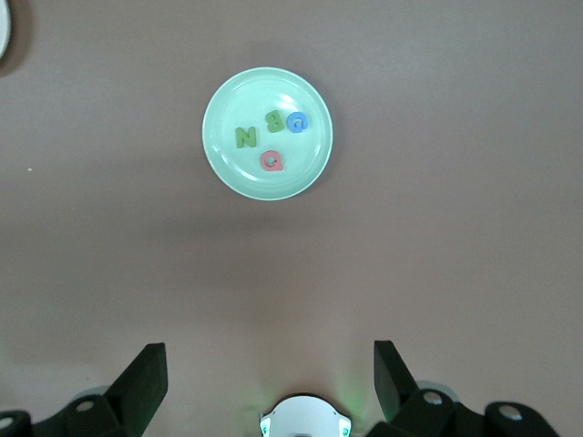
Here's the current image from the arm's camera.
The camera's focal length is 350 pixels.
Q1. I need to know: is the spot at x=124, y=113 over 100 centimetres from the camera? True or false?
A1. false

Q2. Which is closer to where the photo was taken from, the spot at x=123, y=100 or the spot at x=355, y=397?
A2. spot at x=123, y=100

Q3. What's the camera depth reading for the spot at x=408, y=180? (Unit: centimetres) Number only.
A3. 56.6

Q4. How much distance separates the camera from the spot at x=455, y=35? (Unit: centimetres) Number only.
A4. 49.7

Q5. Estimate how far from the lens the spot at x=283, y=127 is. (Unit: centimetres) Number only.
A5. 54.8

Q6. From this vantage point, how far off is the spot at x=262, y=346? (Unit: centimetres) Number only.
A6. 68.4

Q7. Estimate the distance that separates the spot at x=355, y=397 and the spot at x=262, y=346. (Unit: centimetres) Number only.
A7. 21.8

